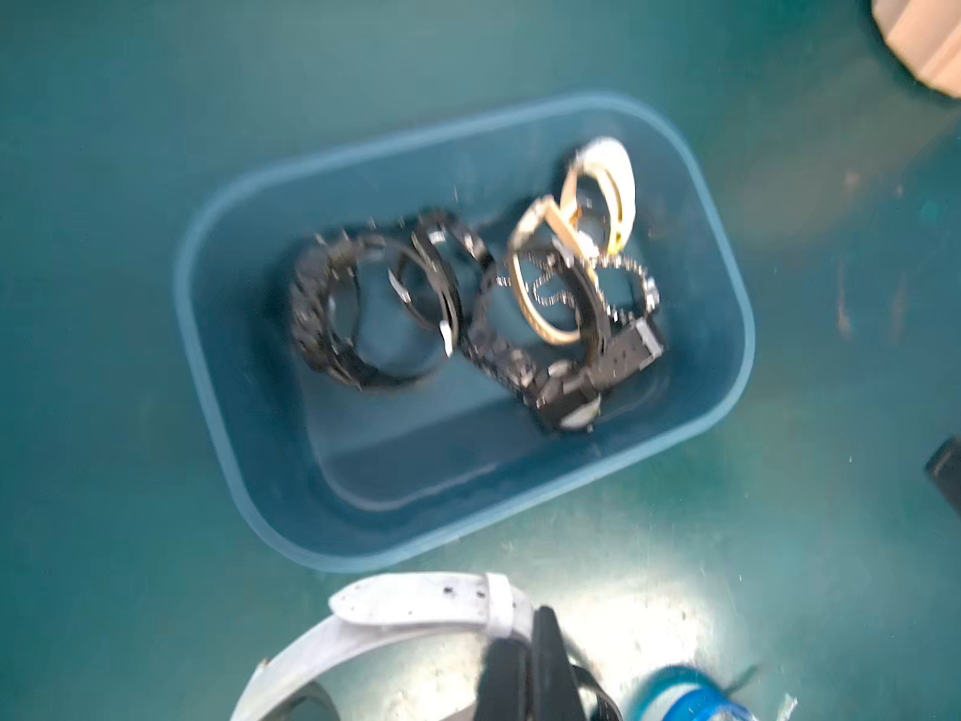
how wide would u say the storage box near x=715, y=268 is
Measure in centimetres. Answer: 16.4 centimetres
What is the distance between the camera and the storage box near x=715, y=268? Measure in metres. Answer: 0.203 metres
